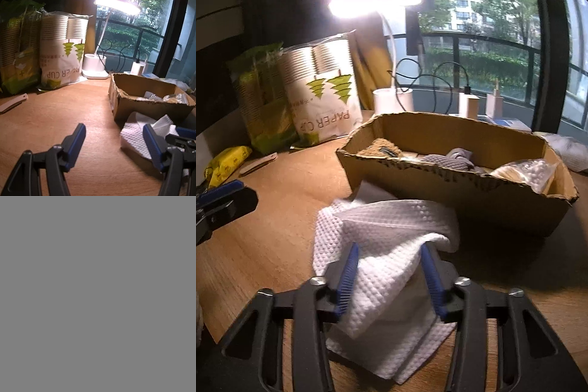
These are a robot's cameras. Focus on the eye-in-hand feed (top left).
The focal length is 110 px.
For this image, determine the depth of the box near x=150, y=107. Answer: around 22.3 centimeters
How much further away from here is point x=175, y=107 than point x=81, y=163? Answer: around 7.4 centimeters
How far does point x=25, y=79 lie from the point of view of this shot? Answer: around 26.8 centimeters
